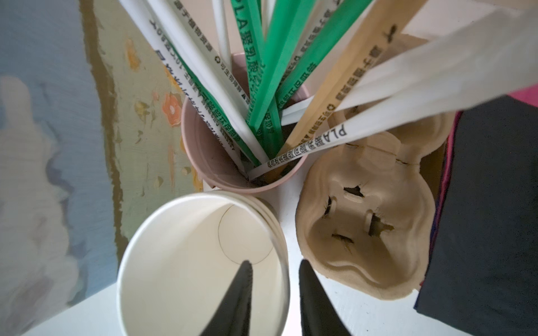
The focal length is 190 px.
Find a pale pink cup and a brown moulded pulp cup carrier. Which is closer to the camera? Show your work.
Pale pink cup: at (204, 146), depth ≈ 15.0 cm
Brown moulded pulp cup carrier: at (364, 232), depth ≈ 18.8 cm
Depths: 15.0 < 18.8
Closer: pale pink cup
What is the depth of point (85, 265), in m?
0.103
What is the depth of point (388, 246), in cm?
16.6
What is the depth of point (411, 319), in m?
0.212
